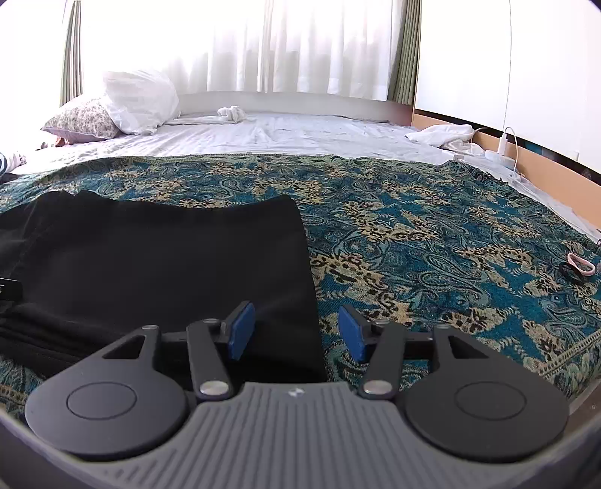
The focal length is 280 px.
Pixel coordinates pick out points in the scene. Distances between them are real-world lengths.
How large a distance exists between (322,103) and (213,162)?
51.87 inches

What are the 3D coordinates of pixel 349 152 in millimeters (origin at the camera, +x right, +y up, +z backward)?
(136, 226, -705)

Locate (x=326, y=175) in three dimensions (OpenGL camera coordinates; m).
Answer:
(0.054, 0.119, -0.515)

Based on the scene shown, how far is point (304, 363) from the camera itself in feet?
0.414

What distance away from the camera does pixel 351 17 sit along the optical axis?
1.319 m

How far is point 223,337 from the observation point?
0.090 m

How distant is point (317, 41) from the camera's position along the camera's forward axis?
1.400 meters

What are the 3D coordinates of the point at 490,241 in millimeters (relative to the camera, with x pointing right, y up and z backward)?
(255, -3, -308)

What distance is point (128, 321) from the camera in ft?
0.474

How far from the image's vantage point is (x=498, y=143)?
844mm

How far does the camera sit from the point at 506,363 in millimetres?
55

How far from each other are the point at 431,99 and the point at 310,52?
2.530 ft

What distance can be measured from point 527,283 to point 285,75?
1664 millimetres

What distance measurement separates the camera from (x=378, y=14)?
4.291ft

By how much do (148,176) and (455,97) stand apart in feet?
4.371

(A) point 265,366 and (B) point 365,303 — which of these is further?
(B) point 365,303

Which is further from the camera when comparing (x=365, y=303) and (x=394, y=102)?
(x=394, y=102)

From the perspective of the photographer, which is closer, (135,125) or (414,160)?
(414,160)

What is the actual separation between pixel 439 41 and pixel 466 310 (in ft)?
5.074

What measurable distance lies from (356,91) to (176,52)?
116.3 cm

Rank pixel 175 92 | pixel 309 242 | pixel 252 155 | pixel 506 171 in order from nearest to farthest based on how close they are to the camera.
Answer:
pixel 309 242, pixel 252 155, pixel 506 171, pixel 175 92

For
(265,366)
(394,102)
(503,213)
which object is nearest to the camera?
(265,366)

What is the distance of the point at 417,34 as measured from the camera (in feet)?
4.164
